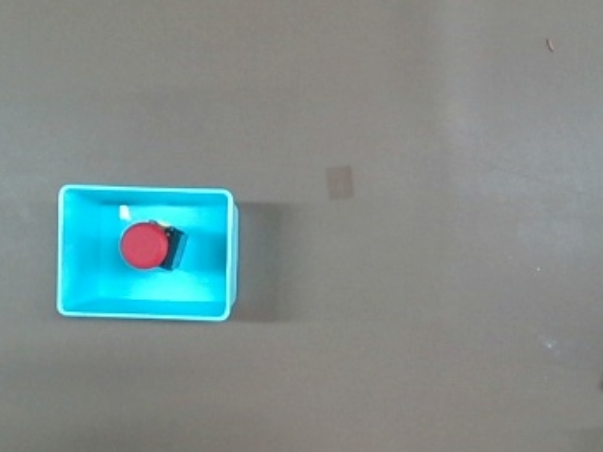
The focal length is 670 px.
Q1. Let's figure out how wide the red button is.
A1. 3.8 centimetres

